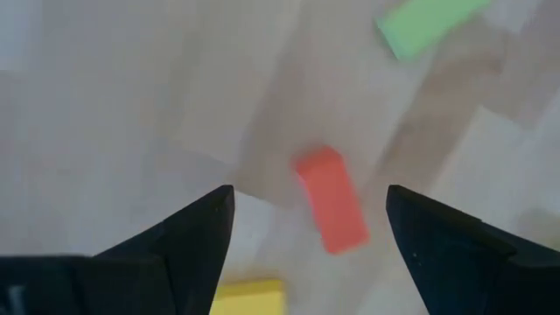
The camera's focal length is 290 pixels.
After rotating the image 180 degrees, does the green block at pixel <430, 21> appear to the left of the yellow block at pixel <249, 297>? yes
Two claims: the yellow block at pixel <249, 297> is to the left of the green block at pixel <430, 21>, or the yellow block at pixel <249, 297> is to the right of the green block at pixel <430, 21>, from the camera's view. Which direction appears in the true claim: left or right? left
